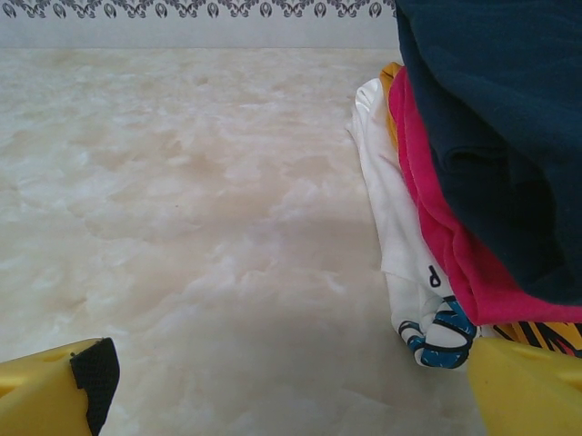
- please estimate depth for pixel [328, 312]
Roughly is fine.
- It's 19 centimetres away.
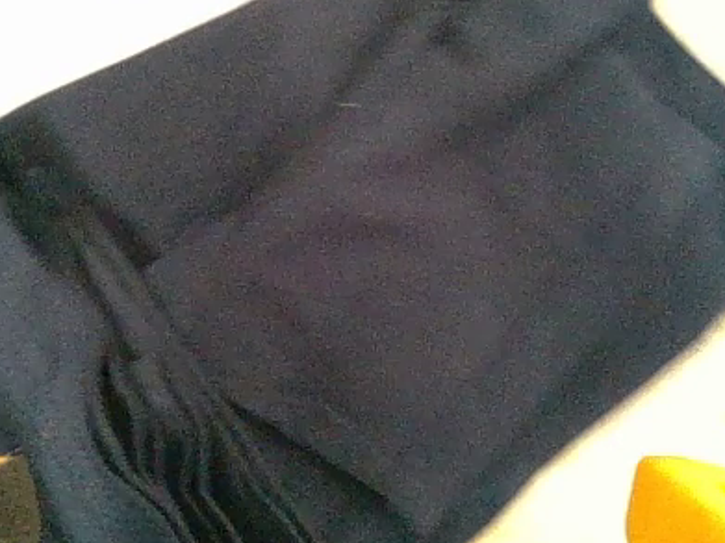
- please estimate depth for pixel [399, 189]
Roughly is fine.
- It's 24 centimetres away.
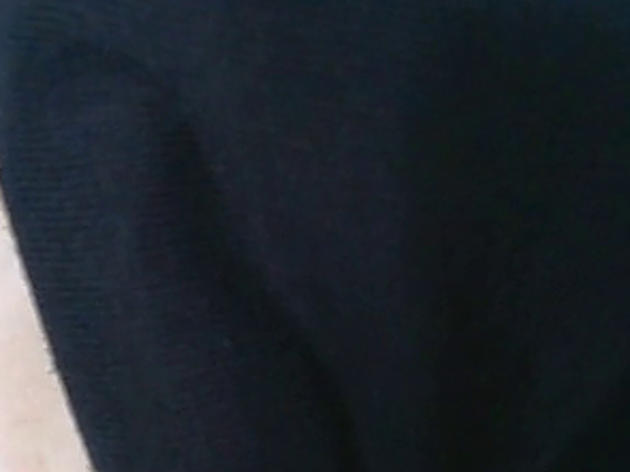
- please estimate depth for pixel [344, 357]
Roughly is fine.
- It's 8 centimetres away.
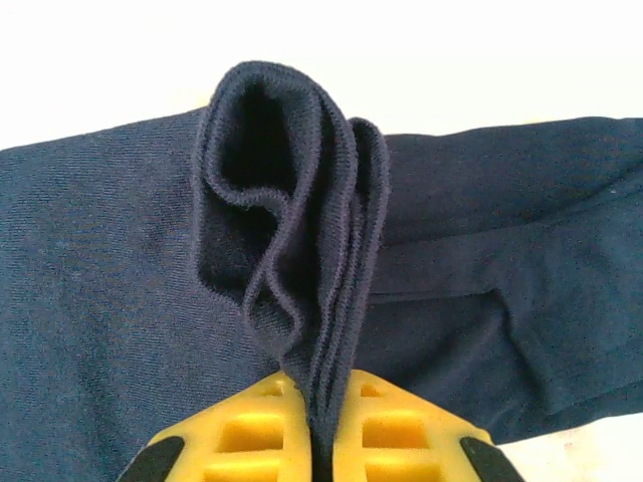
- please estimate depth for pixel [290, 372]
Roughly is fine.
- It's 7 centimetres away.
